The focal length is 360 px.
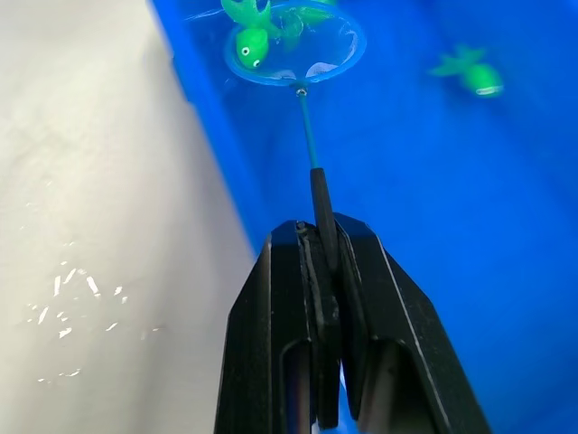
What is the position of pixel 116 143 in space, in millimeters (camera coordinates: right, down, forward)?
(-104, -43, 211)

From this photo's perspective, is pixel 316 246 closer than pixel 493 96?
Yes

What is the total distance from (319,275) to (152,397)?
132 mm

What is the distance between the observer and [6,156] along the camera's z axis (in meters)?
0.208

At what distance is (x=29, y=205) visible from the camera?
196mm

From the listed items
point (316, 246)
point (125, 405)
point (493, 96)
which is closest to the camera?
point (316, 246)

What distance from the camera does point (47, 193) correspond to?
19.9cm

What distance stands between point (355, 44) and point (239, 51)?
0.058 metres

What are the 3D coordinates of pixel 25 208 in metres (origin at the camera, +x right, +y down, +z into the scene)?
(-0.148, -0.003, 0.195)

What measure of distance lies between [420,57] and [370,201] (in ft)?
0.347

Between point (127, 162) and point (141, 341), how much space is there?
0.102 m

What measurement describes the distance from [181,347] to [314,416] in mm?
119

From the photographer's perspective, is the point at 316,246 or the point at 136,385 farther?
the point at 136,385

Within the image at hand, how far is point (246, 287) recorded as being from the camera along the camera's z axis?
6.6cm

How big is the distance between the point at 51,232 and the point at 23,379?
72mm

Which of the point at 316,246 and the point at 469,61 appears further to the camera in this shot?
the point at 469,61

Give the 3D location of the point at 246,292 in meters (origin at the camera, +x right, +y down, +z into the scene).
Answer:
(-0.008, 0.014, 0.065)

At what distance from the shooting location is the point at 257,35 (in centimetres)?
16.5

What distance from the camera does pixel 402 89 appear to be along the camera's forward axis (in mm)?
212

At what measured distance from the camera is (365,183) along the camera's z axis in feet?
0.613

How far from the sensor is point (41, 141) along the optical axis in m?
0.212

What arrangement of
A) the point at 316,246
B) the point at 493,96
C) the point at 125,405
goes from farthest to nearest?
the point at 493,96
the point at 125,405
the point at 316,246

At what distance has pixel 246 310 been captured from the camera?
0.062 metres
